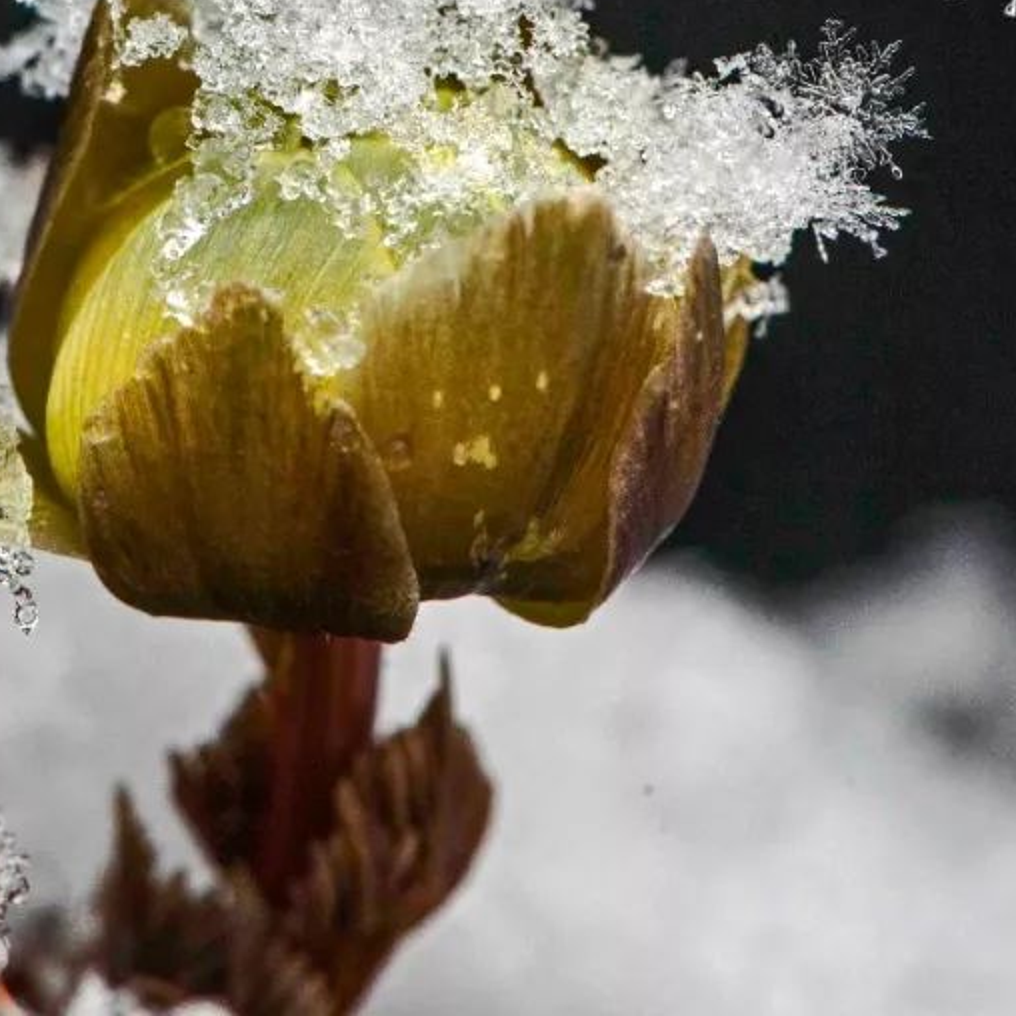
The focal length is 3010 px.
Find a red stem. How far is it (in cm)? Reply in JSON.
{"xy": [313, 745], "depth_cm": 10.0}
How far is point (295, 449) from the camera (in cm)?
7.8
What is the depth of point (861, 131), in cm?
8.8
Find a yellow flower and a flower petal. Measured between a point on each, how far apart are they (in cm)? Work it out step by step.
Yellow flower: at (347, 373), depth ~ 7.9 cm
Flower petal: at (95, 165), depth ~ 8.9 cm
Gap across the image ~ 1.0 cm
Depth gap = 8.9 - 7.9 = 1.0 cm
Total distance = sqrt(gap across the image**2 + depth gap**2) = sqrt(1.0**2 + 1.0**2) = 1.4 cm
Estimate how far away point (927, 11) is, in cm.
12.3
